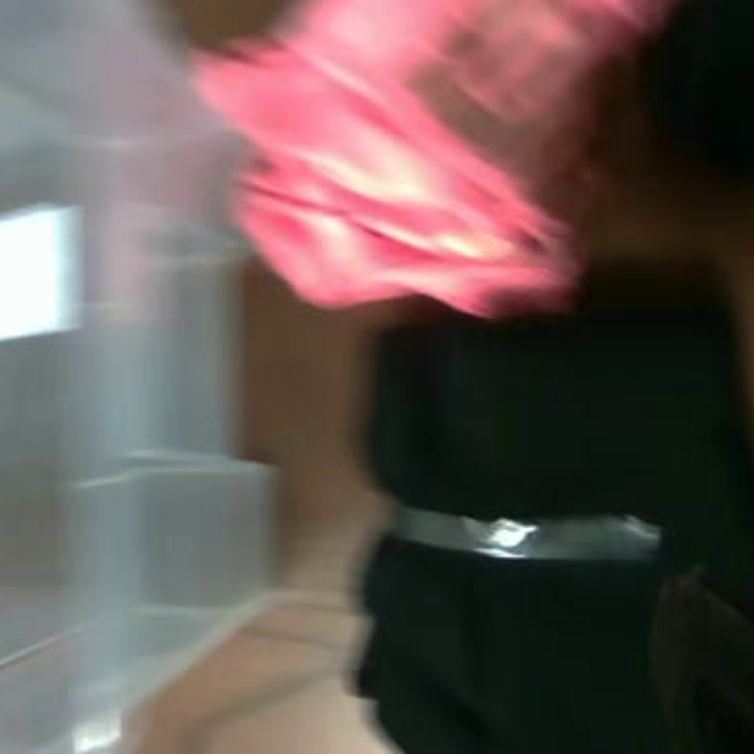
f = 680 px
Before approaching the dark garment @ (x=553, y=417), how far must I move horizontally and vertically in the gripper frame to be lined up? Go 8.2 cm right and 4.2 cm down.
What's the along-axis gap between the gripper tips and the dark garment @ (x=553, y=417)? The dark garment @ (x=553, y=417) is 13.9 cm ahead.
